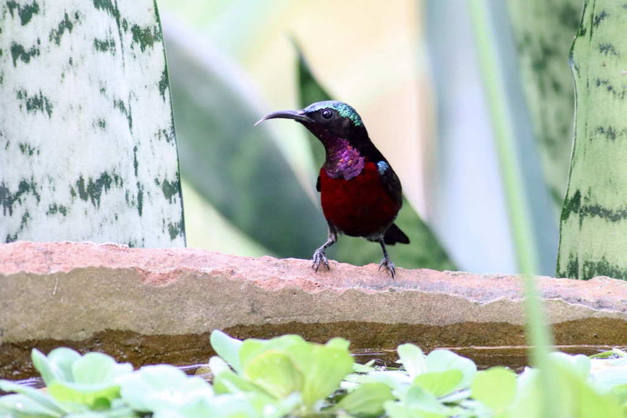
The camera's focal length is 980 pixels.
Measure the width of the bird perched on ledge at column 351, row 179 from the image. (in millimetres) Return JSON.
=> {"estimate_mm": 25}
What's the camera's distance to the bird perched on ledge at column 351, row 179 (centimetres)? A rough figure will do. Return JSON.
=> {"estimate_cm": 32}
